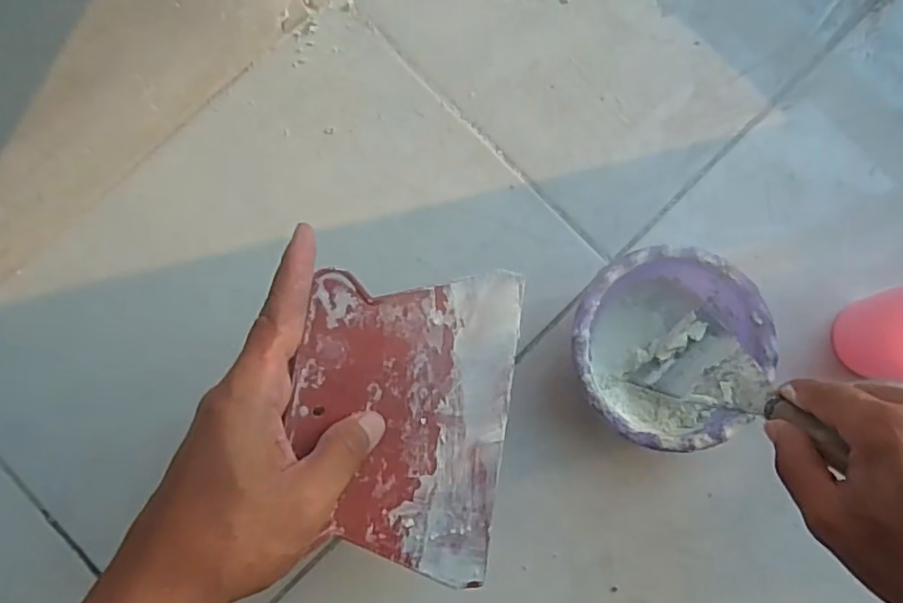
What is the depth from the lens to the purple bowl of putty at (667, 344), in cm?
42.0
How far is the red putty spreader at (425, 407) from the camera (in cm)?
32.1
